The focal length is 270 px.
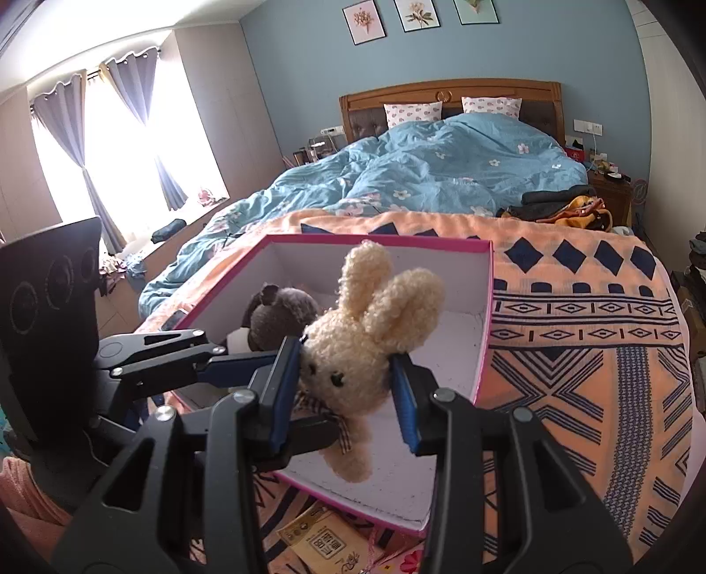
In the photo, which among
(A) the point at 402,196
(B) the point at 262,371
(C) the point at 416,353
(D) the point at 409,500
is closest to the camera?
(B) the point at 262,371

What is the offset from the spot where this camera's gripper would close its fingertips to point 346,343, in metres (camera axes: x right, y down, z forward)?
(0.001, -0.011, -0.026)

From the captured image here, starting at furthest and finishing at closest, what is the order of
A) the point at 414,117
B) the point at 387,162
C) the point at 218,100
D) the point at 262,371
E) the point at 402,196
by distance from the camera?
the point at 218,100 > the point at 414,117 > the point at 387,162 > the point at 402,196 > the point at 262,371

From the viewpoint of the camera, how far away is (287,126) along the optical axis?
260.0 cm

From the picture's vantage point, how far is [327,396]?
0.10 m

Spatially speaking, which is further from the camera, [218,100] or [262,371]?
[218,100]

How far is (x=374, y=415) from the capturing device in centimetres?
24.0

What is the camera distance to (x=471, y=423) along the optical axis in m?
0.06

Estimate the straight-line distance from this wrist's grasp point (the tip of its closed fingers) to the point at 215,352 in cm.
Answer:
7.0

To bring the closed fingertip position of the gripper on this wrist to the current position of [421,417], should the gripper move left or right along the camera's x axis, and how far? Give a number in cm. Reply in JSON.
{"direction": "right", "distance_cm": 2.3}

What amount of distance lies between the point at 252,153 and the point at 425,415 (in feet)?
9.89

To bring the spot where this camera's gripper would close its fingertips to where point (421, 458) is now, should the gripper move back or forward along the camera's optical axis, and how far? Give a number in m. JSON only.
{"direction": "forward", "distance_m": 0.061}

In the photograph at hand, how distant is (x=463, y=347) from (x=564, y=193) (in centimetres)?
59.8

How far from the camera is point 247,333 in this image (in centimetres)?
26.3

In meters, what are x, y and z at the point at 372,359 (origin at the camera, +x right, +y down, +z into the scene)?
(0.012, 0.032, 0.100)

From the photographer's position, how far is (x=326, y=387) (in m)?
0.10

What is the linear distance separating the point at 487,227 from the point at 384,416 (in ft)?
1.18

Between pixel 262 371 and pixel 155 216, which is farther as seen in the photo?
pixel 155 216

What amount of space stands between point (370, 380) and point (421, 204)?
2.437ft

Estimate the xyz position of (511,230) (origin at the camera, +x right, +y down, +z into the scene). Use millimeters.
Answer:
(289, -79, 395)

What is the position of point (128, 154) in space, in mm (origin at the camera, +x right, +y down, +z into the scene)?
(-1904, -1092, 1668)

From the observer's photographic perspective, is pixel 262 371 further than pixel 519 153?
No

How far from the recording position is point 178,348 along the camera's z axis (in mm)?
139

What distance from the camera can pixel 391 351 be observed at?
102 millimetres

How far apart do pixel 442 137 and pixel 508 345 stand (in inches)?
54.87

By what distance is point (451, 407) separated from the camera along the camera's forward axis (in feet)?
0.23

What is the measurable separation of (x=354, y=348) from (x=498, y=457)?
6.7 cm
